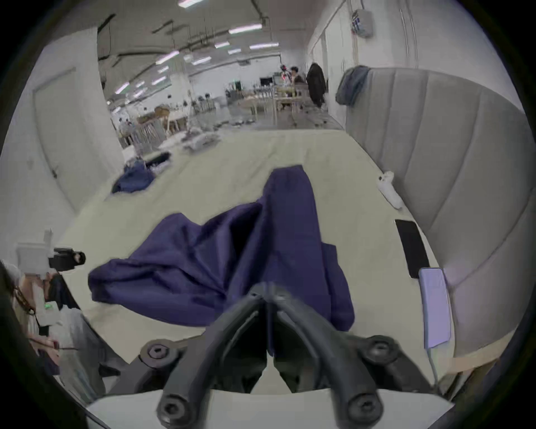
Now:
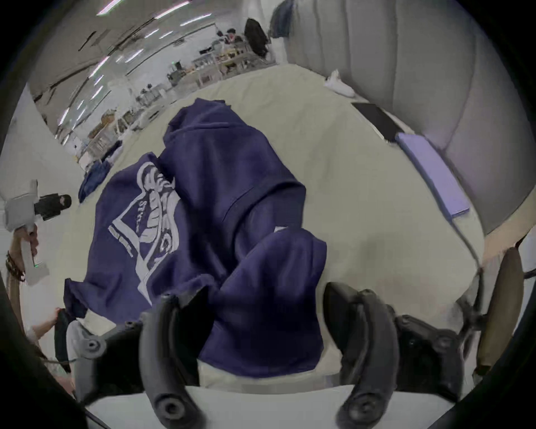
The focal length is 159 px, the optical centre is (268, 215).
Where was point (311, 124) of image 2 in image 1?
[357, 243]
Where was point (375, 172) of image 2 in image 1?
[387, 305]
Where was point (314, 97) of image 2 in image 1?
[367, 203]
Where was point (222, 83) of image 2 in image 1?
[281, 136]
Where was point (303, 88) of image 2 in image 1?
[359, 184]
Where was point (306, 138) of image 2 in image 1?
[350, 260]
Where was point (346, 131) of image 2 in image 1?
[382, 258]
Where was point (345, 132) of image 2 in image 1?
[381, 259]
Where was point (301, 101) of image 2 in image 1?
[355, 206]
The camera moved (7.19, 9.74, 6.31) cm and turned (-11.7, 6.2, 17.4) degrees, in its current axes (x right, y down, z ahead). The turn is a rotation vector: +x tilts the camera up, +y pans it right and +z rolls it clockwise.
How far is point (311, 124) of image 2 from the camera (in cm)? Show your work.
Same point in image 1: (357, 243)
Lens distortion: too large to triangulate
Depth by eye ~ 23.0 cm
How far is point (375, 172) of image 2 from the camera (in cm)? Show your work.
Same point in image 1: (387, 305)
Lens distortion: too large to triangulate
Depth by eye ~ 16.3 cm
